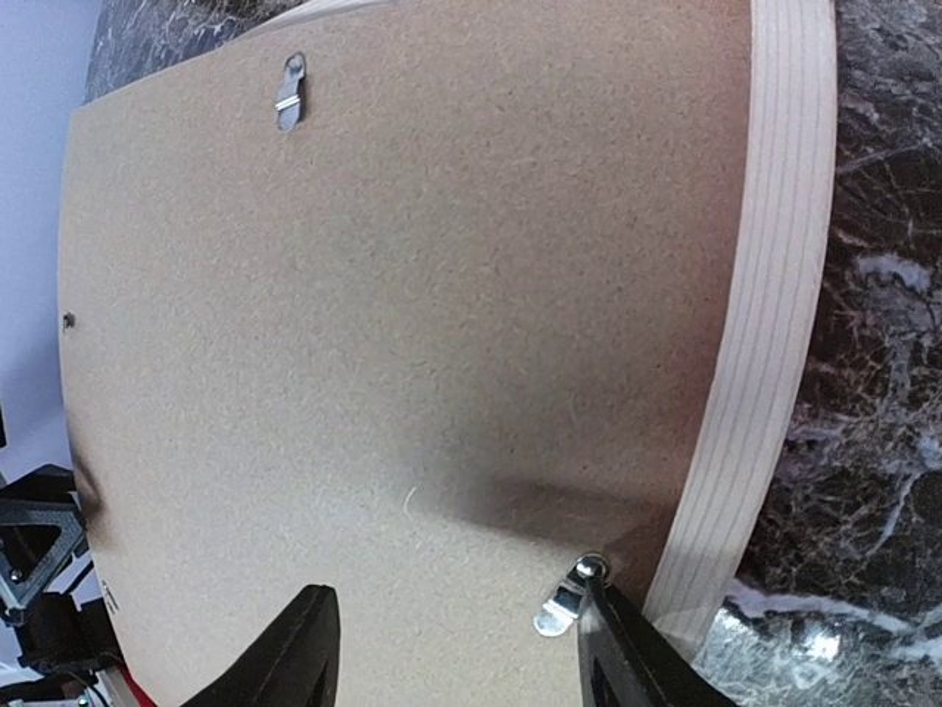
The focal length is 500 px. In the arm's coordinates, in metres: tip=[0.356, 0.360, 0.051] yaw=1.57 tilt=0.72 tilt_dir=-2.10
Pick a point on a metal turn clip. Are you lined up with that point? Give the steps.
Metal turn clip: at (564, 601)
Spot straight below the gripper: (514, 568)
Gap right in the image ~ 0.012 m
Gap up in the image ~ -0.006 m
Image right, in the arm's axes = (cos(yaw), sin(yaw)) = (cos(1.57), sin(1.57)) = (0.001, 1.000)
Image up, in the arm's axes = (-sin(yaw), cos(yaw)) = (-1.000, 0.001)
Move = gap right * image right + gap up * image up = 0.012 * (0.001, 1.000) + (-0.006) * (-1.000, 0.001) = (0.006, 0.012) m
Target = tip + move = (0.356, 0.360) + (0.006, 0.012) = (0.362, 0.372) m
Distance to move = sqrt(0.006**2 + 0.012**2) = 0.013 m
Lined up (within 0.02 m)? 0.013 < 0.02, so yes
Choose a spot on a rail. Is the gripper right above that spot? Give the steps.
Rail: at (751, 368)
Spot straight below the gripper: (514, 568)
Gap right in the image ~ 0.046 m
Gap up in the image ~ 0.050 m
Image right, in the arm's axes = (cos(yaw), sin(yaw)) = (cos(1.57), sin(1.57)) = (0.001, 1.000)
Image up, in the arm's axes = (-sin(yaw), cos(yaw)) = (-1.000, 0.001)
Move = gap right * image right + gap up * image up = 0.046 * (0.001, 1.000) + 0.050 * (-1.000, 0.001) = (-0.050, 0.046) m
Target = tip + move = (0.356, 0.360) + (-0.050, 0.046) = (0.306, 0.406) m
Distance to move = sqrt((-0.050)**2 + 0.046**2) = 0.068 m
Lined up (within 0.02 m)? 0.068 >= 0.02, so no
